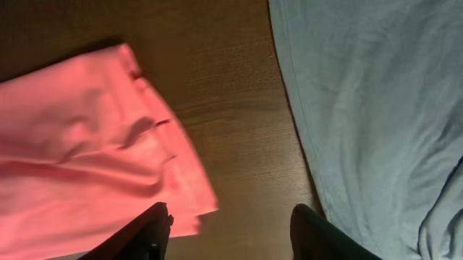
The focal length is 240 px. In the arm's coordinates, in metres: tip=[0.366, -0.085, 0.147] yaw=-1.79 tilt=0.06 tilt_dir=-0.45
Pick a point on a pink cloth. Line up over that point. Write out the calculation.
Pink cloth: pixel (98, 158)
Going straight down, the gripper lands at: (228, 107)
Offset right in the picture ≈ -0.143 m
Offset up in the picture ≈ -0.057 m
Picture right, in the arm's axes = (cos(yaw), sin(yaw)) = (cos(-1.79), sin(-1.79)) = (-0.217, -0.976)
Picture up, in the arm's axes = (-sin(yaw), cos(yaw)) = (0.976, -0.217)
Move = offset right · picture right + offset up · picture up = -0.143 · (-0.217, -0.976) + (-0.057) · (0.976, -0.217) = (-0.025, 0.152) m
Goal = tip + move = (0.366, -0.085) + (-0.025, 0.152) = (0.341, 0.067) m
Length of the move = √((-0.025)² + 0.152²) = 0.154 m
Lined up before moving (within 0.02 m)? 0.154 ≥ 0.02, so no
